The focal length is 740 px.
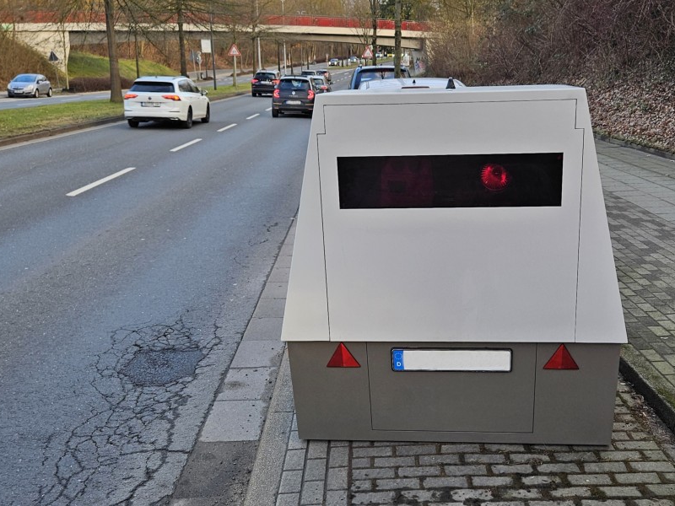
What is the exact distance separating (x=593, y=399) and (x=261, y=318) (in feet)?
9.81

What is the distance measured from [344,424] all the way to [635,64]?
18496mm

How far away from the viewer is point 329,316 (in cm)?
341

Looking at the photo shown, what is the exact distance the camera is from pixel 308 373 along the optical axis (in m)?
3.55

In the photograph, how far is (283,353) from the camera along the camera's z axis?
504 cm

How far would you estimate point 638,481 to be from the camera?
3.22 metres

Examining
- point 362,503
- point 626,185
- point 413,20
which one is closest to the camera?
point 362,503

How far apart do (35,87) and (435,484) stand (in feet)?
166

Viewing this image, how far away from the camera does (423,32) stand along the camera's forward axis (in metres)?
54.9

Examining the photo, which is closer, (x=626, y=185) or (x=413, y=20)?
(x=626, y=185)

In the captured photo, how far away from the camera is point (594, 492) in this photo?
124 inches

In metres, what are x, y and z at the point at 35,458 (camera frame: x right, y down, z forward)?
(-1.55, 1.05, 3.79)

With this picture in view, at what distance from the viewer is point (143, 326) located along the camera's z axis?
578 cm

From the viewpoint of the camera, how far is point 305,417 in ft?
11.9

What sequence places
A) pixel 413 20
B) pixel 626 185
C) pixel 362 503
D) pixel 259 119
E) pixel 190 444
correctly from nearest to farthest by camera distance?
pixel 362 503 < pixel 190 444 < pixel 626 185 < pixel 259 119 < pixel 413 20

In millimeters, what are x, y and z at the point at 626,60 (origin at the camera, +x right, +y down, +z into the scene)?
(7715, -5147, 19682)

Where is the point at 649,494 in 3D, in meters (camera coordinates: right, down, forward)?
(1.31, 1.02, 3.11)

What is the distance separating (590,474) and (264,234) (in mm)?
6161

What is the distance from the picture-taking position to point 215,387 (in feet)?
15.3

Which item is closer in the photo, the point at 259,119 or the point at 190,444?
the point at 190,444

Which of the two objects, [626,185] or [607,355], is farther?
[626,185]

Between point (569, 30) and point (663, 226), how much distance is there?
53.3 ft

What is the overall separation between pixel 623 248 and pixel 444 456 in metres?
4.55
